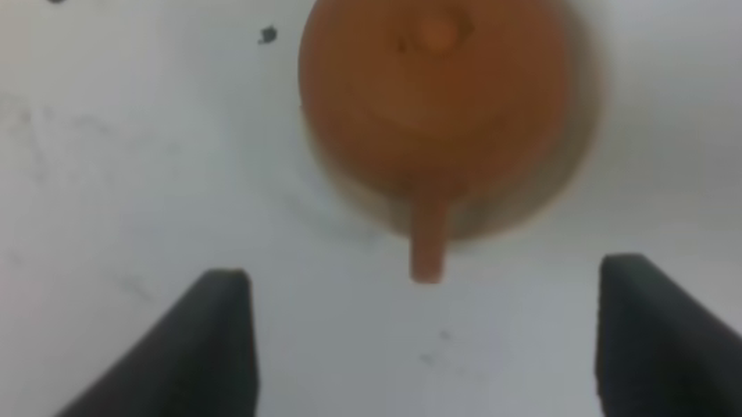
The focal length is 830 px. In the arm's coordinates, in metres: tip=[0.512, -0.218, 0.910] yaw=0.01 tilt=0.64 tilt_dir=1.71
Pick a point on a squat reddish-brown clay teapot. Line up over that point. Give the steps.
Squat reddish-brown clay teapot: pixel (437, 52)
Spot straight below the gripper: (445, 297)
Gap right in the image ≈ 0.002 m
Gap up in the image ≈ 0.068 m
Image right, in the arm's axes = (cos(yaw), sin(yaw)) = (cos(0.01), sin(0.01)) = (1.000, 0.010)
Image up, in the arm's axes = (-sin(yaw), cos(yaw)) = (-0.010, 1.000)
Move = gap right × image right + gap up × image up = 0.002 × (1.000, 0.010) + 0.068 × (-0.010, 1.000) = (0.001, 0.068) m
New position = tip + move = (0.512, -0.218) + (0.001, 0.068) = (0.513, -0.150) m
Distance to move = √(0.001² + 0.068²) = 0.068 m
Lined up to begin with (within 0.02 m)? 0.068 ≥ 0.02, so no
